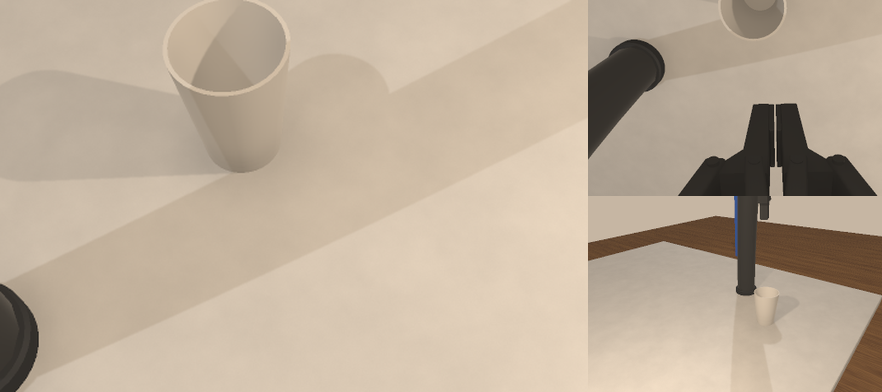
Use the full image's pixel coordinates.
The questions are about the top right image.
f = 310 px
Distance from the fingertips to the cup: 0.352 m.
